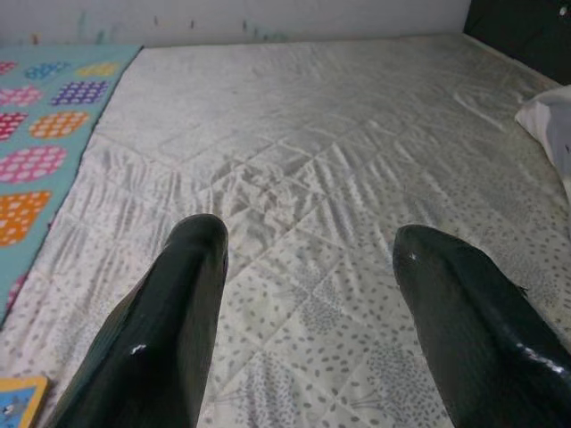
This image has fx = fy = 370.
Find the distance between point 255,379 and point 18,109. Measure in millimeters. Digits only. 915
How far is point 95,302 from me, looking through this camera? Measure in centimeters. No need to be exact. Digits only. 47
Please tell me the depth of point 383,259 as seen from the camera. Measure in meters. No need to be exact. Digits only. 0.53
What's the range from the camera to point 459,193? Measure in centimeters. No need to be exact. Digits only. 65
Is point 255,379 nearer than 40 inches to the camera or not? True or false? True
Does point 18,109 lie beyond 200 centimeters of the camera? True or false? False
